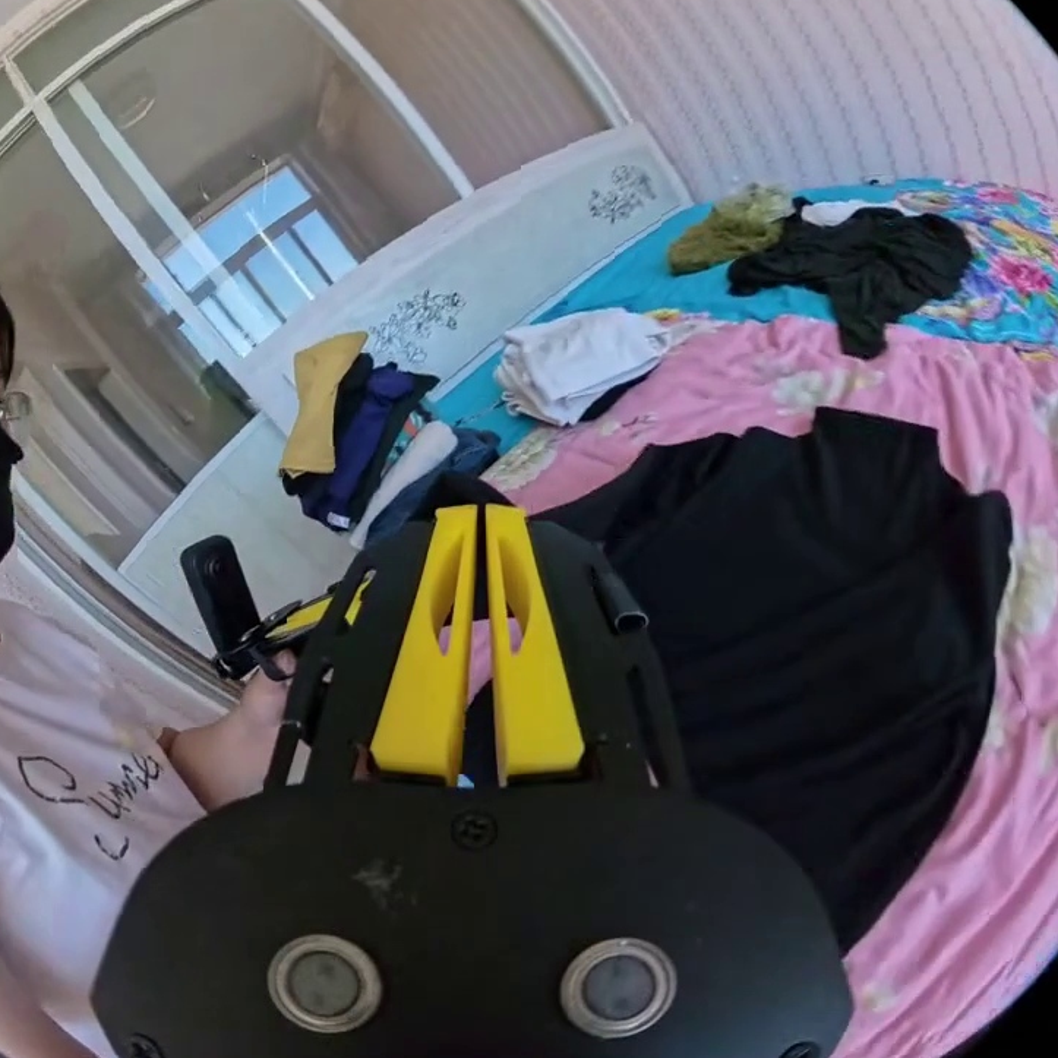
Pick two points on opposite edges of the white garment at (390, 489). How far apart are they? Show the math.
Actual size ≈ 30.1 cm
Edge pixels: (357, 524), (449, 428)
Apparent size = √((449 - 357)² + (524 - 428)²) = 133 px
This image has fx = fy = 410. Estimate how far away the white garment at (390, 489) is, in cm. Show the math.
Depth = focal length × actual size / apparent size = 410 × 30.1 / 133 = 92.8 cm
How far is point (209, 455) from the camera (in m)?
1.385
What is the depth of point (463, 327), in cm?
136.7
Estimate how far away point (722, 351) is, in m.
0.703
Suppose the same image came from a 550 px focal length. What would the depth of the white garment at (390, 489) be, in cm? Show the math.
Depth = focal length × actual size / apparent size = 550 × 30.1 / 133 = 124.5 cm
